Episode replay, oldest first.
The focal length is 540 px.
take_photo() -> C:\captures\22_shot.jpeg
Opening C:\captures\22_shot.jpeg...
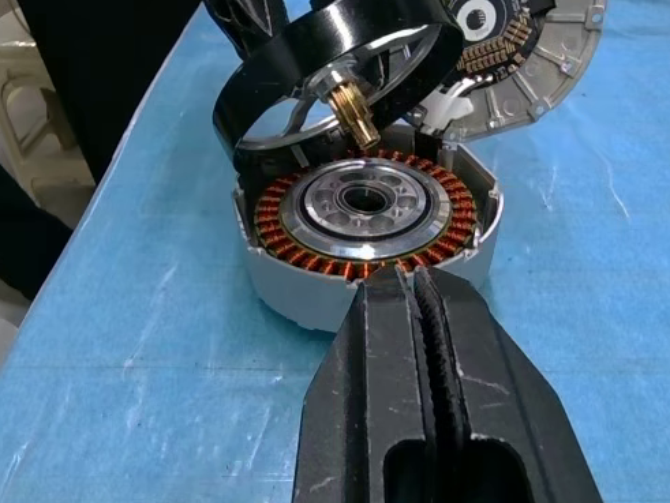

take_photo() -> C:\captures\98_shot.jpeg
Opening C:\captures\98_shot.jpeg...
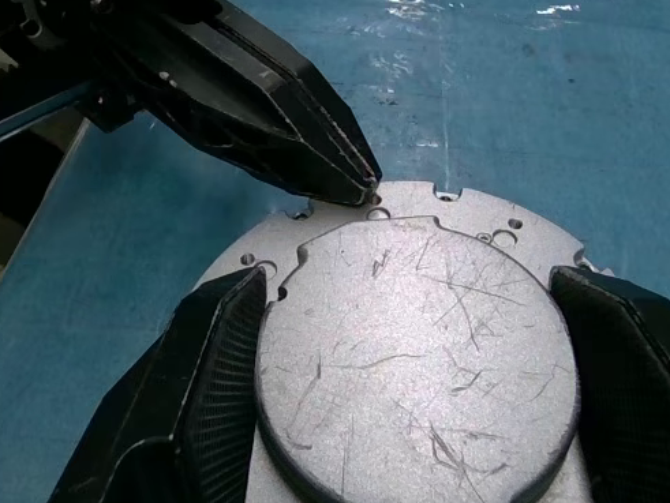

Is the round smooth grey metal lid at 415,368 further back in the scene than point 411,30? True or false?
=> false
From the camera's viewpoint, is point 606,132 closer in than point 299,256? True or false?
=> false
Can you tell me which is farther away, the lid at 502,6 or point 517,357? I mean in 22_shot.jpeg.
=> The lid at 502,6 is the farther one.
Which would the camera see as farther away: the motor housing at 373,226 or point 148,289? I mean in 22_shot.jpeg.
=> Point 148,289 is the farther one.
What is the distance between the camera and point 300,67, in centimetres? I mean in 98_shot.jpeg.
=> Roughly 11.7 centimetres from the viewpoint.
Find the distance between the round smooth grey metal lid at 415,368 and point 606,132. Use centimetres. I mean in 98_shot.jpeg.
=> ~16.8 centimetres
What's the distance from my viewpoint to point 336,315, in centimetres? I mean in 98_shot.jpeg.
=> It's roughly 9.1 centimetres from the lens.
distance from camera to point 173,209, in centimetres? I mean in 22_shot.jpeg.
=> Roughly 24.3 centimetres from the viewpoint.
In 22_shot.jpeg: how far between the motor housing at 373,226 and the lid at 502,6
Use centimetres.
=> roughly 10.0 centimetres
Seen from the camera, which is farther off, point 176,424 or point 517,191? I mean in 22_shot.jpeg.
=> Point 517,191 is further.
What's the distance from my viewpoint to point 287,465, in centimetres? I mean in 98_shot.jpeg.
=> Looks like 7.5 centimetres.
